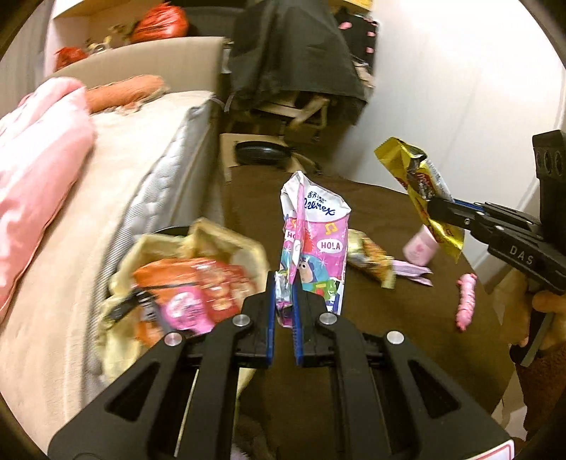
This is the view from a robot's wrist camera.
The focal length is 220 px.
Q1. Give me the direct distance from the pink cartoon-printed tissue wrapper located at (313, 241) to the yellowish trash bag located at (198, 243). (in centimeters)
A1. 19.5 centimeters.

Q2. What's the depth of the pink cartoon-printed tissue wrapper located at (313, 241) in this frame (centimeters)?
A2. 14.8 centimeters.

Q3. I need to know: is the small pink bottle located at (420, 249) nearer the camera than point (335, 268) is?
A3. No.

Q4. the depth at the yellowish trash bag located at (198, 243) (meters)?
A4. 0.286 meters.

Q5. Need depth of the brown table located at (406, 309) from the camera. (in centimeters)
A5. 25.6 centimeters.

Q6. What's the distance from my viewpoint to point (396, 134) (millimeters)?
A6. 953 millimeters.

